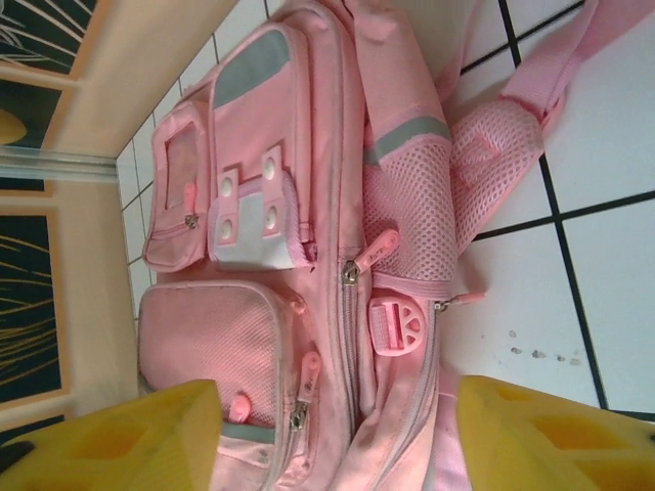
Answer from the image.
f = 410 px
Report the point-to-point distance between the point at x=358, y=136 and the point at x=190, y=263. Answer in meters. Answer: Approx. 0.193 meters.
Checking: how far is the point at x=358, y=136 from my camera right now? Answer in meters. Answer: Approx. 0.240 meters.
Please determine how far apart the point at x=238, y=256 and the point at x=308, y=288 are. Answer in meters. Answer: Approx. 0.074 meters.
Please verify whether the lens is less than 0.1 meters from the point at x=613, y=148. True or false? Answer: False.
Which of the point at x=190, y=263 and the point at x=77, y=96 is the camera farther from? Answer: The point at x=77, y=96.
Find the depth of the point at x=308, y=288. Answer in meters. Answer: Approx. 0.251 meters.
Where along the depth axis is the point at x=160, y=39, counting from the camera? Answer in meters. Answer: Approx. 0.468 meters.
